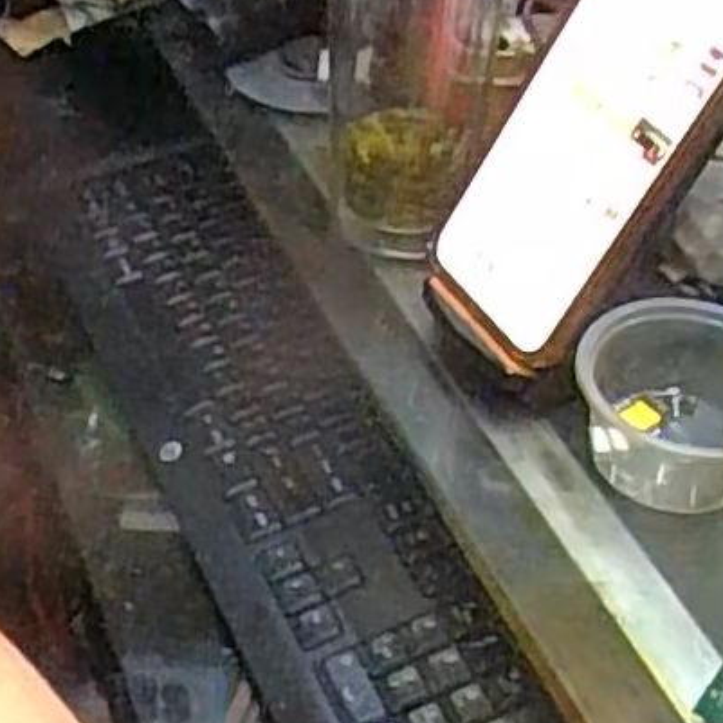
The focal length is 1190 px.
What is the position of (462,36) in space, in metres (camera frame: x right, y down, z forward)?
(0.044, -0.138, 0.521)

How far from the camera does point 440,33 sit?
0.529 m

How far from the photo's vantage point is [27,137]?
28.18 inches

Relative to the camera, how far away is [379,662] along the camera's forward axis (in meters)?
0.486

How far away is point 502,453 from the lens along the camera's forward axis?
0.433m

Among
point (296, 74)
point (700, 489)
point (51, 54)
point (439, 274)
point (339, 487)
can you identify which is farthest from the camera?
point (51, 54)

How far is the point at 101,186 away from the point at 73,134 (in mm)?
34

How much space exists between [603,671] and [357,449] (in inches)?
8.58

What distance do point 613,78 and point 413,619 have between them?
0.232m

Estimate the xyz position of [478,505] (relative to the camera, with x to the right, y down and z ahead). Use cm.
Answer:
(4.2, 5.1, 41.8)

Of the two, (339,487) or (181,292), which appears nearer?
(339,487)

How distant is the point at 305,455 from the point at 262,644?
0.104 metres

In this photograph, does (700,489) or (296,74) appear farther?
(296,74)

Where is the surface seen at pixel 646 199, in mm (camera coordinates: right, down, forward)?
(97, -55, 406)

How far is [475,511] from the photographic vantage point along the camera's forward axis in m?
0.416

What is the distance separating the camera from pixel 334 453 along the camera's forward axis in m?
0.568

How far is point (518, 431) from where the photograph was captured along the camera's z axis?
442 millimetres

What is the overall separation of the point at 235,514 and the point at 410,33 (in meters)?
0.233

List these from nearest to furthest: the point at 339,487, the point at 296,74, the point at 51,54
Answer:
the point at 339,487, the point at 296,74, the point at 51,54

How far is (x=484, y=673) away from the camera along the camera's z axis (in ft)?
1.569

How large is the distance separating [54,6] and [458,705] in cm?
42.3

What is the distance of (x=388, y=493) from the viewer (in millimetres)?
550

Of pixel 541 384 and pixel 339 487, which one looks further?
pixel 339 487
